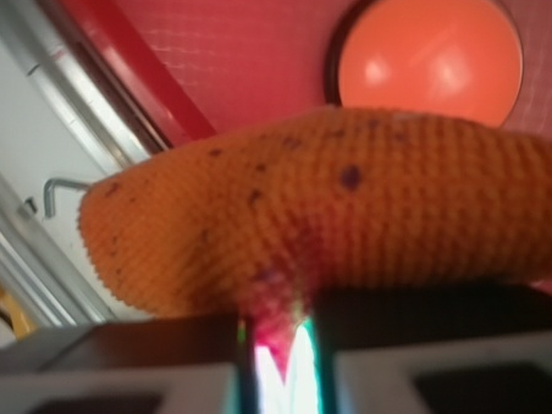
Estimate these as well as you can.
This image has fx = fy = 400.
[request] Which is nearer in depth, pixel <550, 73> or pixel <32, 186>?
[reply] pixel <550, 73>
